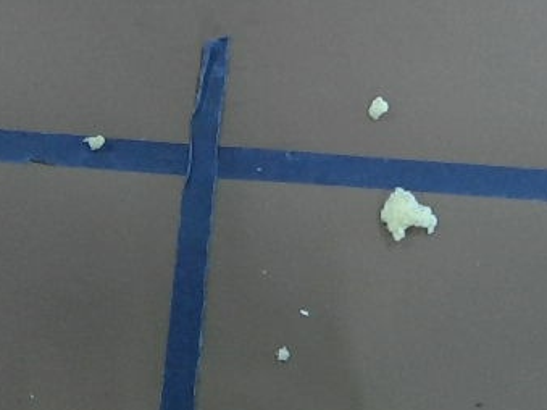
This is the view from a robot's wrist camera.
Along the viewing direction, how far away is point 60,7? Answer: About 0.234 m.
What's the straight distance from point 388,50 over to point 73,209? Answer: About 0.108 m.
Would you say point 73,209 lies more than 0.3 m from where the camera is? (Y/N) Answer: N.
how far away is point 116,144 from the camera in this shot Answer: About 0.226 m.
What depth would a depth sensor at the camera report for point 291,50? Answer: About 0.234 m.
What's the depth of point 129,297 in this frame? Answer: About 0.218 m.
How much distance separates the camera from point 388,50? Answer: About 0.235 m.
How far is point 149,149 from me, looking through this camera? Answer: About 0.226 m.
